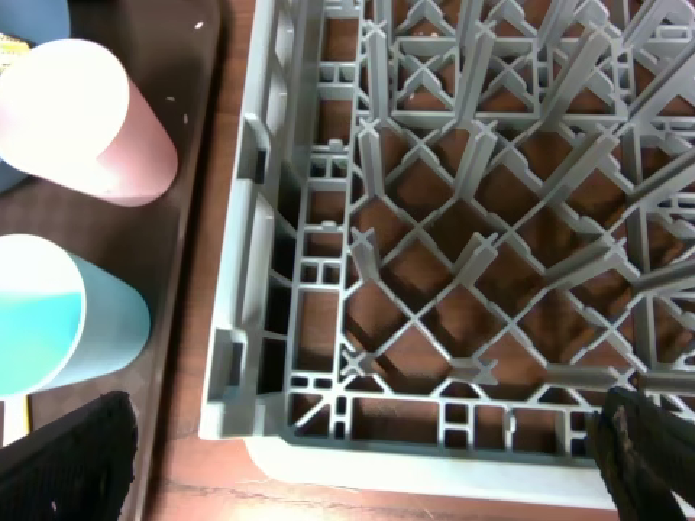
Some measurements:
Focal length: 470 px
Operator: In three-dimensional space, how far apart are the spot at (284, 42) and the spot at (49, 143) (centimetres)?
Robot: 13.8 centimetres
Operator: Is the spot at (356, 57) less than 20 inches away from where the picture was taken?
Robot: yes
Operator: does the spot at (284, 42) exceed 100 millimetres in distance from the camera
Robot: yes
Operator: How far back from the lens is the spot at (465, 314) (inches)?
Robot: 11.1 inches
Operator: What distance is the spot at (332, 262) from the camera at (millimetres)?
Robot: 281 millimetres
